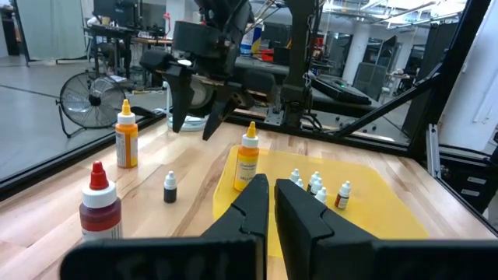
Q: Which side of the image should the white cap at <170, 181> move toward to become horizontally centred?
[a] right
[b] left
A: a
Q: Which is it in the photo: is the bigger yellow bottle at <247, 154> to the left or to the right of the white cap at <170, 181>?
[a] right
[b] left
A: a
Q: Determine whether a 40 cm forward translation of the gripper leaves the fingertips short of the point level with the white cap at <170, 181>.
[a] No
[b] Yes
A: a
